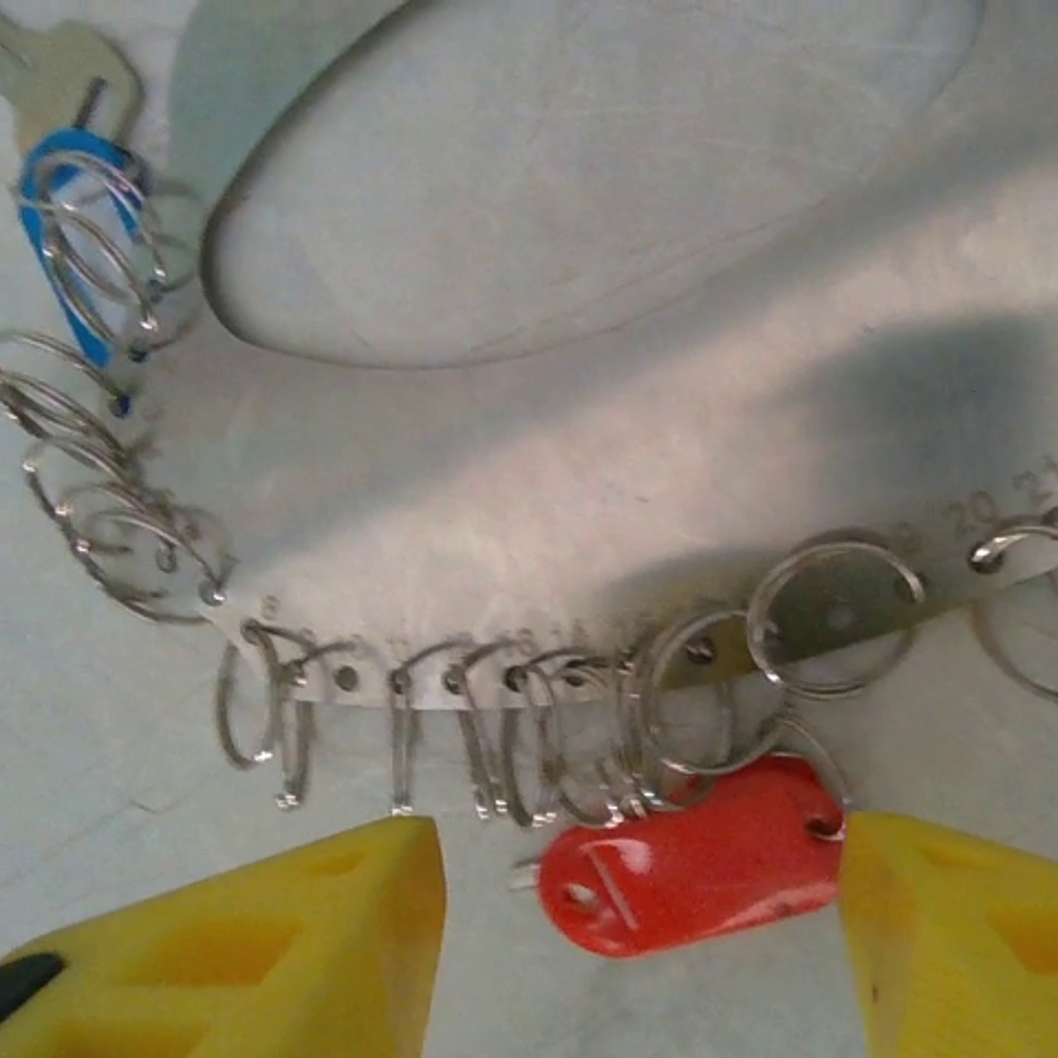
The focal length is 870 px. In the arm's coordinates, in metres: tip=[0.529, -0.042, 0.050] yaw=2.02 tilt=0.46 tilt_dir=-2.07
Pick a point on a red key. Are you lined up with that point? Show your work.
Red key: at (702, 860)
Where the gripper would land: (696, 764)
Offset right in the image ~ 0.001 m
Offset up in the image ~ -0.014 m
Image right, in the arm's axes = (cos(yaw), sin(yaw)) = (cos(2.02), sin(2.02)) = (-0.434, 0.901)
Image up, in the arm's axes = (-sin(yaw), cos(yaw)) = (-0.901, -0.434)
Move = offset right * image right + offset up * image up = 0.001 * (-0.434, 0.901) + (-0.014) * (-0.901, -0.434) = (0.012, 0.007) m
New position = tip + move = (0.529, -0.042) + (0.012, 0.007) = (0.541, -0.035) m
Length of the move = sqrt(0.012**2 + 0.007**2) = 0.014 m
Lined up (within 0.02 m)? 0.014 < 0.02, so yes
